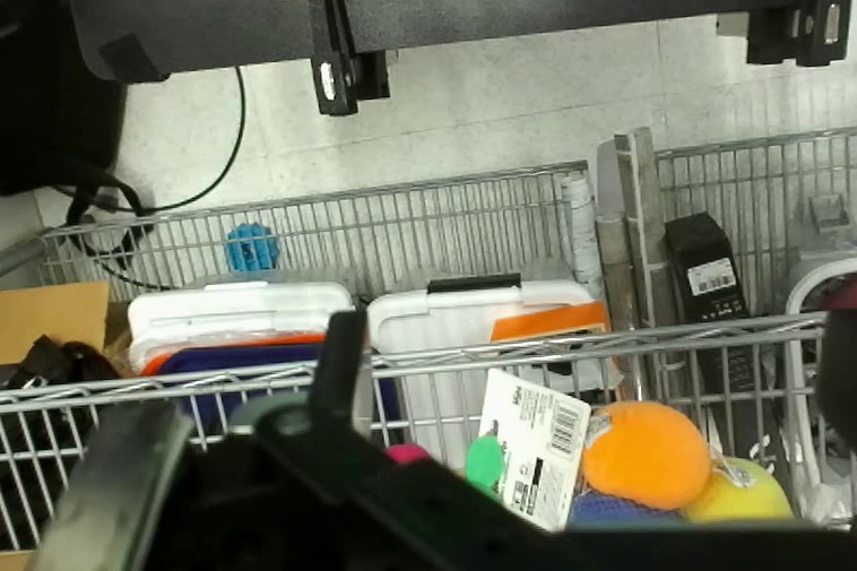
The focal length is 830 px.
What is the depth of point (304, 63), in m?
1.26
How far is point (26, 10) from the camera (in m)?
0.45
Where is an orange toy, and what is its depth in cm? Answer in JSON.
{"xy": [646, 455], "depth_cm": 52.9}
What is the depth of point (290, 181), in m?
1.31
